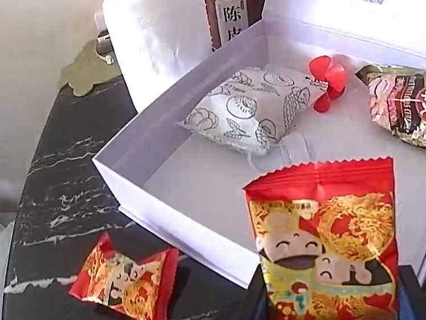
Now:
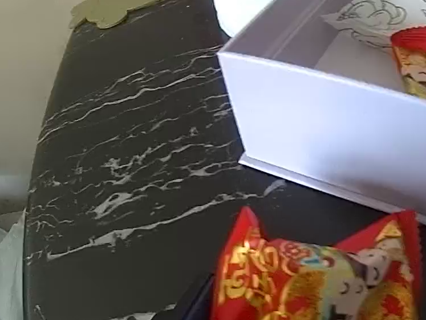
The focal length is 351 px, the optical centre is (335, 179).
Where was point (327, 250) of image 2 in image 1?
[124, 258]
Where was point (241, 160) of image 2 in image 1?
[119, 208]
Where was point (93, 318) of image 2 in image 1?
[39, 277]
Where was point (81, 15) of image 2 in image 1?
[66, 79]
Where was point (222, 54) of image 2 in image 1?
[93, 159]
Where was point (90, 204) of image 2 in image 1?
[49, 219]
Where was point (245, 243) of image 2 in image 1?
[95, 249]
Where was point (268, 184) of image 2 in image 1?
[127, 222]
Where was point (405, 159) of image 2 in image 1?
[161, 220]
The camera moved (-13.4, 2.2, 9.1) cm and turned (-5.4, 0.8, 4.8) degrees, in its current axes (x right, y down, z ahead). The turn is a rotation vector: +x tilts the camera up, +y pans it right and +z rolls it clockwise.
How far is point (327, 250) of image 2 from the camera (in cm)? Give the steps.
In image 1: (124, 258)
Lens distortion: too large to triangulate
Estimated depth ≈ 10.6 cm
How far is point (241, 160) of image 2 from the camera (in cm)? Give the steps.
In image 1: (119, 208)
Lens distortion: too large to triangulate
Estimated depth ≈ 15.1 cm
